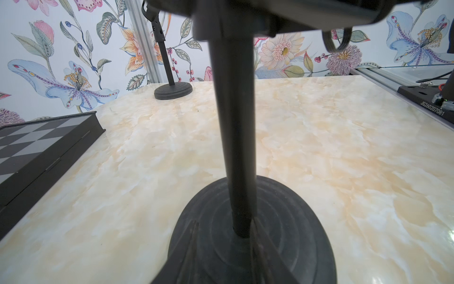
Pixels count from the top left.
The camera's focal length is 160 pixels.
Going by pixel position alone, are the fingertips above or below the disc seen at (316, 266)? above
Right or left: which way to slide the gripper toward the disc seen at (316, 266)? right
